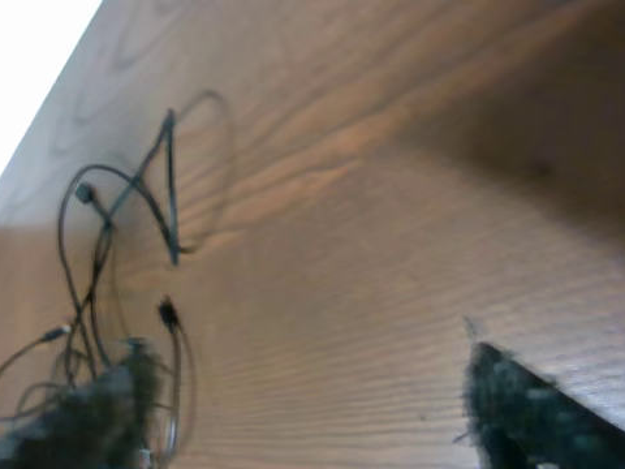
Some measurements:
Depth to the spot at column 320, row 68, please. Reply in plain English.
The distance between the lens and the spot at column 320, row 68 is 0.250m.
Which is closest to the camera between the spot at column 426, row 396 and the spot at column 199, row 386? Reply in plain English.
Looking at the spot at column 426, row 396 and the spot at column 199, row 386, the camera sits closer to the spot at column 426, row 396.
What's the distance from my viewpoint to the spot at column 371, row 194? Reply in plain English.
The camera is separated from the spot at column 371, row 194 by 0.223m.
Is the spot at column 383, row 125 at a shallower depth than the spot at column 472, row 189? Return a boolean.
false
